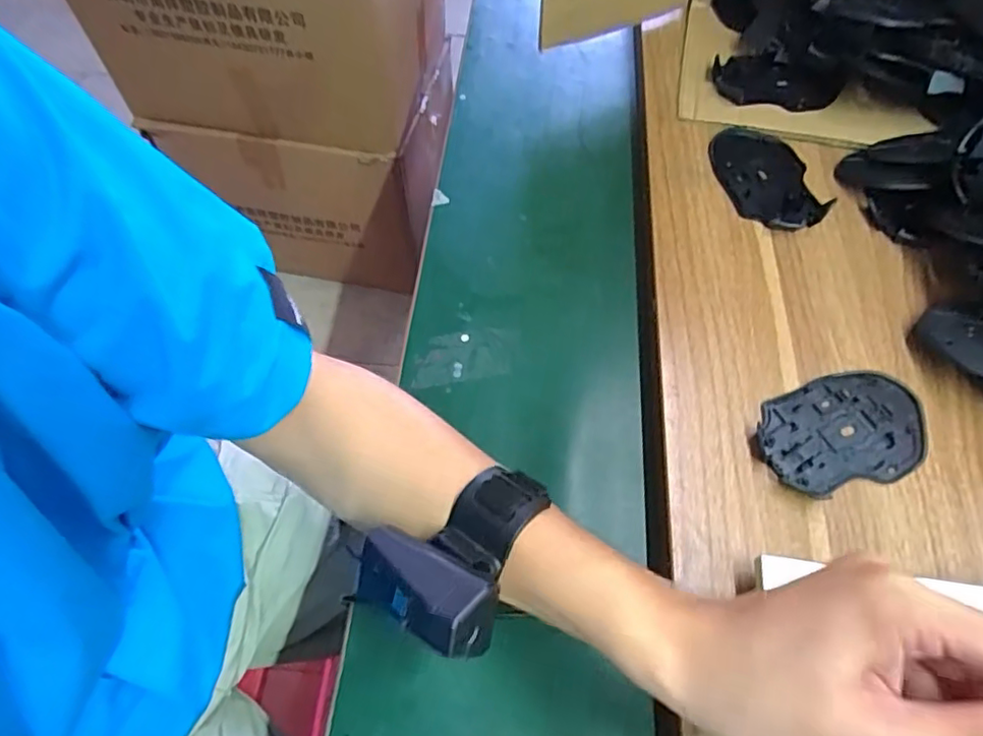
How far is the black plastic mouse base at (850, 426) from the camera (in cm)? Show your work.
Opposite edges: (753, 434), (926, 434)
Physical size ~ 11.0 cm
Size in pixels = 926 - 753 = 173 px
Focal length ~ 610 px
Depth = focal length * physical size / size in pixels = 610 * 11.0 / 173 = 38.8 cm
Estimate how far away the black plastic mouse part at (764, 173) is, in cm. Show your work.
Opposite edges: (722, 130), (806, 228)
Physical size ~ 10.7 cm
Size in pixels = sqrt((806 - 722)**2 + (228 - 130)**2) = 129 px
Depth = focal length * physical size / size in pixels = 610 * 10.7 / 129 = 50.6 cm
